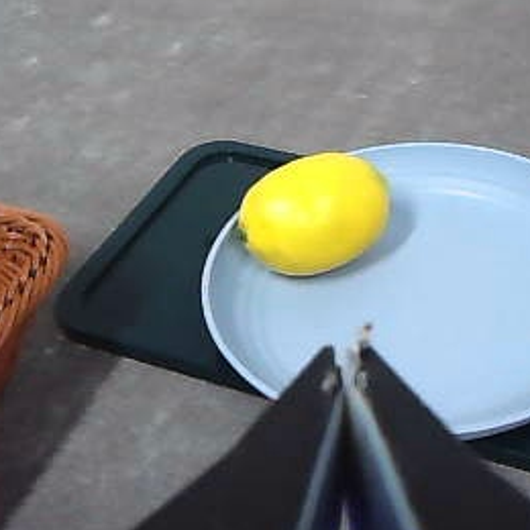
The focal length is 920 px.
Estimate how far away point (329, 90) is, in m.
0.608
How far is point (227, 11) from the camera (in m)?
0.708
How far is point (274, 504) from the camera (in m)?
0.085
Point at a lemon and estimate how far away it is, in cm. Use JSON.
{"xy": [314, 215], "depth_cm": 42.0}
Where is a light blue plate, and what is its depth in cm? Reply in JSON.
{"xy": [500, 286], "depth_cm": 43.7}
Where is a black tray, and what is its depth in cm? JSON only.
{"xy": [133, 306], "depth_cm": 44.7}
